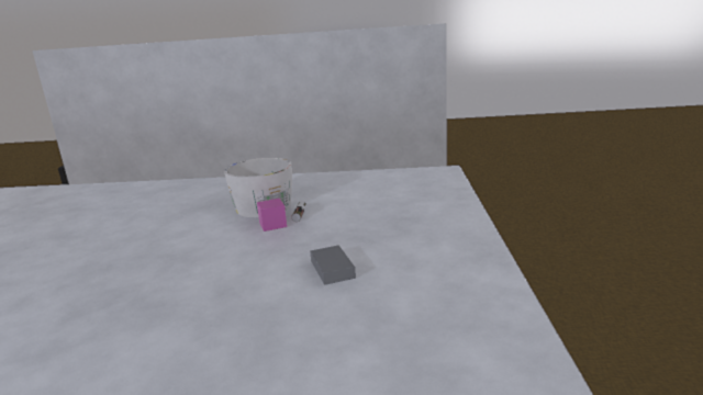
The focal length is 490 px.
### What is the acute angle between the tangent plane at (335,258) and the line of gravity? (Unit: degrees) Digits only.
90

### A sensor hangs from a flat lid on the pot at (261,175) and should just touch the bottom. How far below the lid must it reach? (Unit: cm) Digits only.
6

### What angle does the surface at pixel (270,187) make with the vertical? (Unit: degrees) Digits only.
6

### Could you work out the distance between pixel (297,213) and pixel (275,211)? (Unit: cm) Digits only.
4

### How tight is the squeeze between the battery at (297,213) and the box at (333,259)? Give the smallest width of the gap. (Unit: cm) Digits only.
13

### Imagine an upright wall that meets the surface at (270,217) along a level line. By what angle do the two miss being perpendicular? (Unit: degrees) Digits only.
90

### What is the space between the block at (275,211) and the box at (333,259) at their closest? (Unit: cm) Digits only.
12

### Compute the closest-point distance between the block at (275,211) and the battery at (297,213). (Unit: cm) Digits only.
1

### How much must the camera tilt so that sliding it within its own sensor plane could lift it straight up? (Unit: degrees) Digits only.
20

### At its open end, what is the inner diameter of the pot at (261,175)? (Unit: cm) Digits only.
10

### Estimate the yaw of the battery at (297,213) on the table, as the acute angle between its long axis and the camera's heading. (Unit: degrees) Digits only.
6

